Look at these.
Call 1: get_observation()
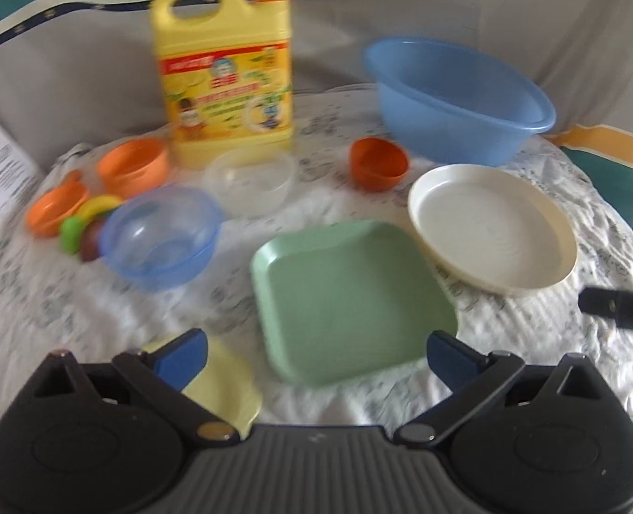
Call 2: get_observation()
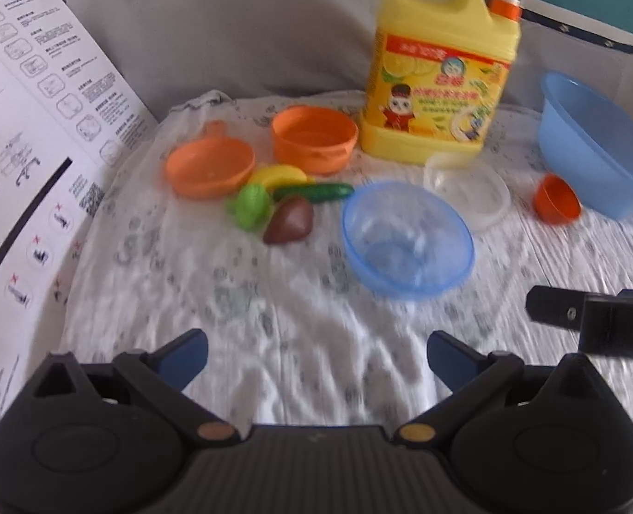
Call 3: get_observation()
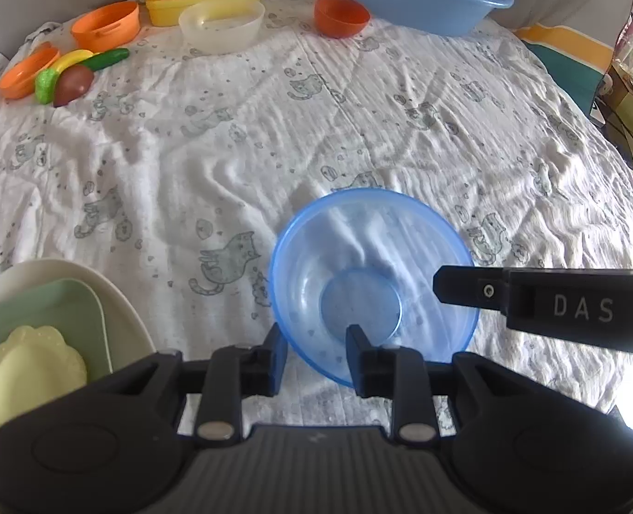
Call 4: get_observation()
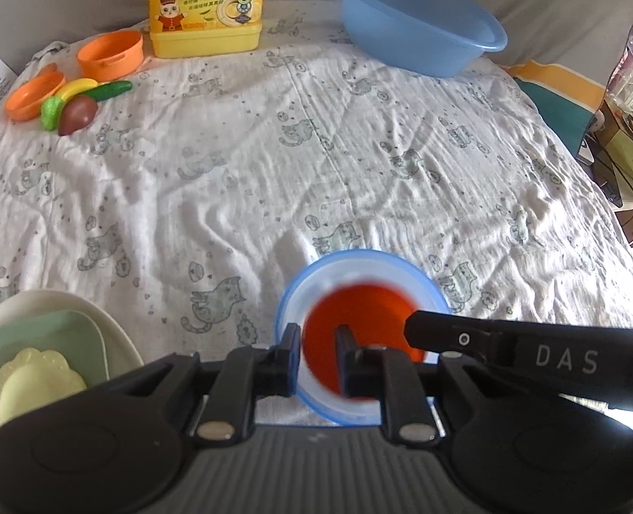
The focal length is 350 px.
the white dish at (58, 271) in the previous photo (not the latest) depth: 0.164 m
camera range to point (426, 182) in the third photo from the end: 0.311 m
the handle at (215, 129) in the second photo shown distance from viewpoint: 0.380 m
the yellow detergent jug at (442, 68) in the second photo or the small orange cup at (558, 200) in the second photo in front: the yellow detergent jug
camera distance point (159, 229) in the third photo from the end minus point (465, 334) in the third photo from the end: 0.046 m
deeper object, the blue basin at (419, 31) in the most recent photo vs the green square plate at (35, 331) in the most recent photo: the blue basin
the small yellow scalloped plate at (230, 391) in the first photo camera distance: 0.211 m
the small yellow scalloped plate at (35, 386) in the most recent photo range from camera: 0.159 m
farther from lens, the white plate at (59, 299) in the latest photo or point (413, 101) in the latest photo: point (413, 101) in the latest photo
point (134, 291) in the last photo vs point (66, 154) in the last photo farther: point (66, 154) in the last photo
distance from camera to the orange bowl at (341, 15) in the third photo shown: 0.338 m
